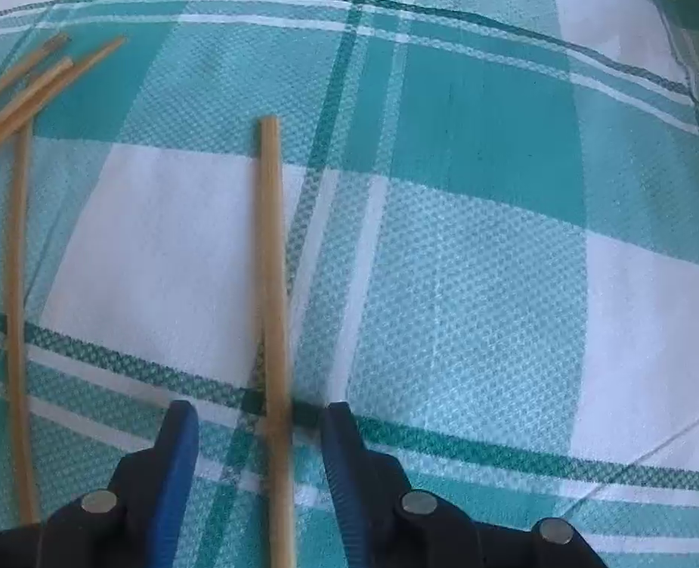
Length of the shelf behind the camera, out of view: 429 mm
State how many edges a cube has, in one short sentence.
A cube has 12 edges.
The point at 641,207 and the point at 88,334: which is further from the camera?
The point at 641,207.
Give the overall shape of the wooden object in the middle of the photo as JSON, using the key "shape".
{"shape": "long, thin and straight"}
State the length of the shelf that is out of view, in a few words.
429 mm
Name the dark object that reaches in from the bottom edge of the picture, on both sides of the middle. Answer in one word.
Gripper
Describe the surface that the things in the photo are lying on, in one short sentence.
They are lying on a teal and white checked cloth.
